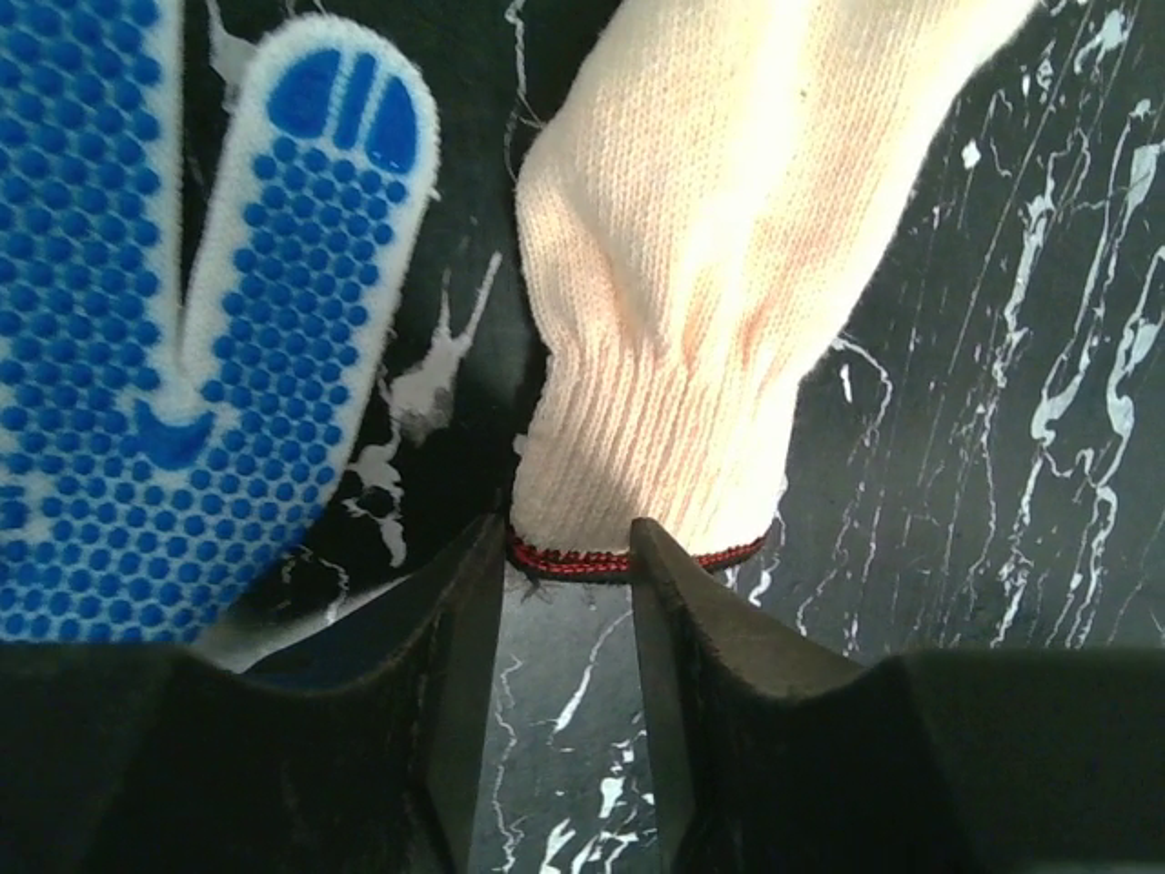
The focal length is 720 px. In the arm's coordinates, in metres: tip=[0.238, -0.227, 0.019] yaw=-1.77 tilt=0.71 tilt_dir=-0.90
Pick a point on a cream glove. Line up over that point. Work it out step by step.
Cream glove: at (714, 190)
Where the gripper would land: (565, 532)
Offset right in the picture ≈ 0.022 m
Offset up in the picture ≈ 0.068 m
Picture right, in the arm's axes = (cos(yaw), sin(yaw)) = (cos(-1.77), sin(-1.77)) = (-0.198, -0.980)
Picture up, in the arm's axes = (-sin(yaw), cos(yaw)) = (0.980, -0.198)
Move = offset right × picture right + offset up × picture up = 0.022 × (-0.198, -0.980) + 0.068 × (0.980, -0.198) = (0.062, -0.035) m
Target = tip + move = (0.238, -0.227) + (0.062, -0.035) = (0.300, -0.262) m
Length of the move = √(0.062² + (-0.035)²) = 0.071 m
Lined up before the move (within 0.02 m)? 0.071 ≥ 0.02, so no
